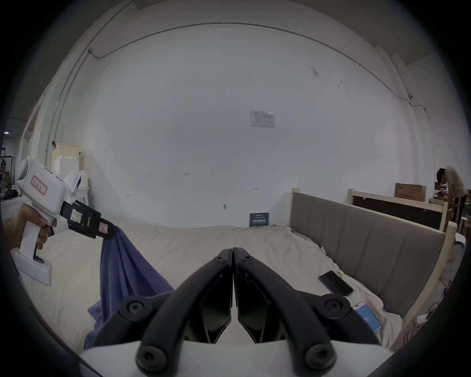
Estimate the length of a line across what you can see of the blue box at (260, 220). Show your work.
Real span ≈ 17.4 cm
Edge pixels: (249, 220), (268, 220)
Span in the image = 268 - 249 = 19 px
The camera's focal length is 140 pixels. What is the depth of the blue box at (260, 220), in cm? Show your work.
Distance from the camera = focal length · real span / span in the image = 140 · 17.4 / 19 = 128.2 cm
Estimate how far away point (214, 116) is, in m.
1.14
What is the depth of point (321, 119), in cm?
119.4
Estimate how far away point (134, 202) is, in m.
1.14
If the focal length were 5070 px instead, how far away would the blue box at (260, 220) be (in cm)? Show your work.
Distance from the camera = focal length · real span / span in the image = 5070 · 17.4 / 19 = 4643.1 cm
